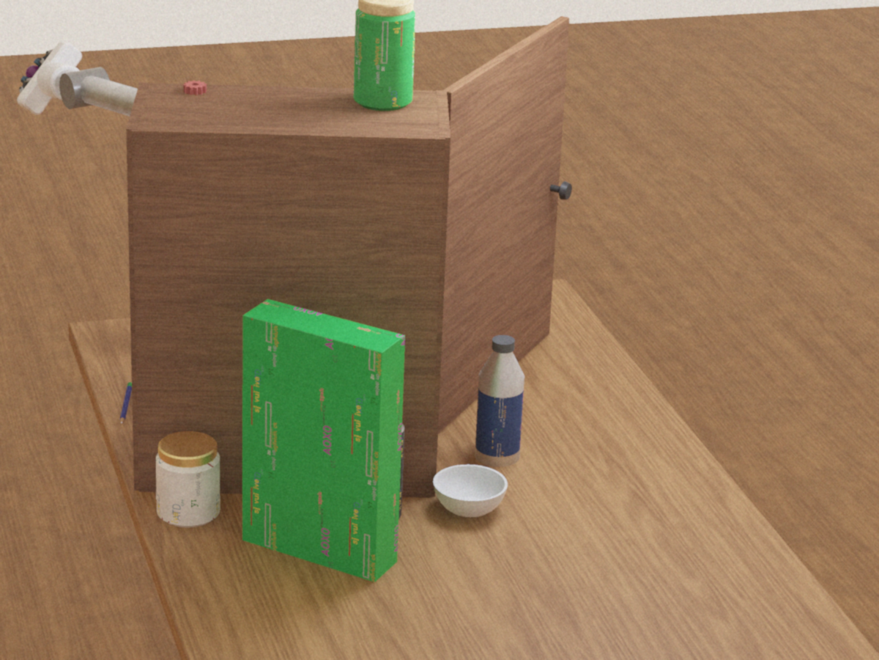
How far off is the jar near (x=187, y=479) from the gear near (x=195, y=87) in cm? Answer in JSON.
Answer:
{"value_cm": 49}
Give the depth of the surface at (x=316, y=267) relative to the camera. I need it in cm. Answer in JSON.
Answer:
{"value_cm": 286}
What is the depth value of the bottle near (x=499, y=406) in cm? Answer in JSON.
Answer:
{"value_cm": 305}
